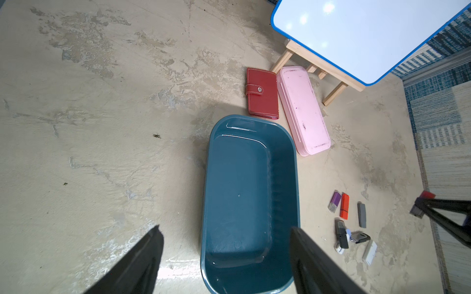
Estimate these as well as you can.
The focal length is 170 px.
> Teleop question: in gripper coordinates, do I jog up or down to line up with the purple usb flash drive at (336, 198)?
down
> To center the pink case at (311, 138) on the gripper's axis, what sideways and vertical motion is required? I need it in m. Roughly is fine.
right by 0.18 m, down by 0.07 m
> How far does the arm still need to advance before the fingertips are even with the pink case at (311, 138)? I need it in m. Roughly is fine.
0.27 m
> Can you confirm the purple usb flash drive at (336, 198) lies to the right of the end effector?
yes
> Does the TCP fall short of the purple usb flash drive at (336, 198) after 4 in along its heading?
yes
